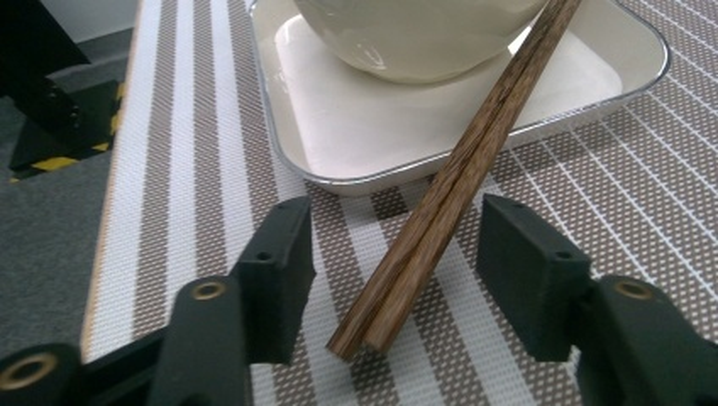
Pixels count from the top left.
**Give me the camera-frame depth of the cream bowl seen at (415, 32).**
123 millimetres

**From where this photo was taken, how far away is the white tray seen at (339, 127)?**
157 millimetres

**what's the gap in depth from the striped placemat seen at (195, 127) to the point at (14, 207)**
834 millimetres

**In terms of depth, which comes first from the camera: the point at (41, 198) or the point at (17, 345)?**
the point at (17, 345)

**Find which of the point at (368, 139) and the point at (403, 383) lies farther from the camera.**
the point at (368, 139)

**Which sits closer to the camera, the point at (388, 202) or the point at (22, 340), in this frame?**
the point at (388, 202)

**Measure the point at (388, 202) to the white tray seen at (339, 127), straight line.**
43 millimetres

